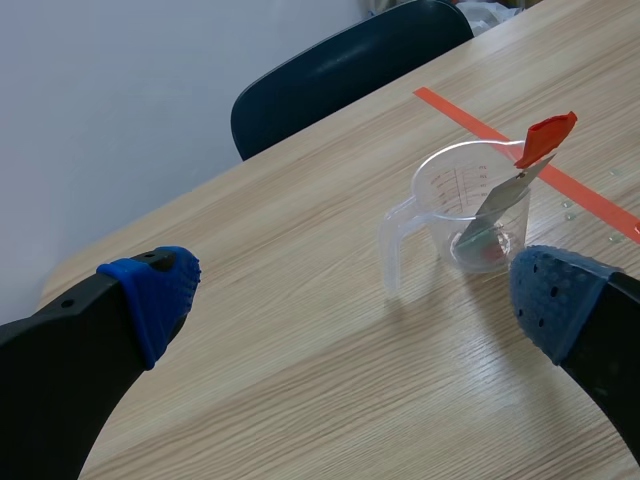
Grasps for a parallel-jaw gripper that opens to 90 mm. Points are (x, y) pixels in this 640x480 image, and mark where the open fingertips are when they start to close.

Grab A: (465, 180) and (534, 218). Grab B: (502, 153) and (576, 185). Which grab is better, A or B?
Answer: B

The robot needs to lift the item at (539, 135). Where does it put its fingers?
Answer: [[520, 142], [560, 192]]

